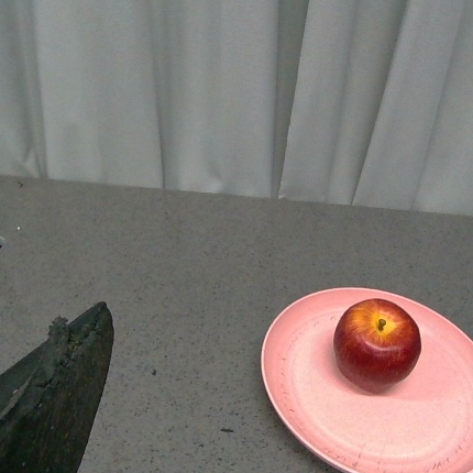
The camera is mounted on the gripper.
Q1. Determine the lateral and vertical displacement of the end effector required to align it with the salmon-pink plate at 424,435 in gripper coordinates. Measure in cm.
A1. You'd move 14.4 cm to the right and 27.9 cm down.

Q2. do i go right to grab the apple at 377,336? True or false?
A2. True

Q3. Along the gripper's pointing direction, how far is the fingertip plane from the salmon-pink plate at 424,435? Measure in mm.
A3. It's 170 mm.

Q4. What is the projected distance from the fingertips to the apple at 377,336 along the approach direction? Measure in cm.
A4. About 21.9 cm, forward only.

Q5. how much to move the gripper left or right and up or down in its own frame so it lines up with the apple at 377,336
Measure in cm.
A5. Aligning the claw with the apple at 377,336 in the gripper's frame takes 10.4 cm to the right and 20.7 cm down.

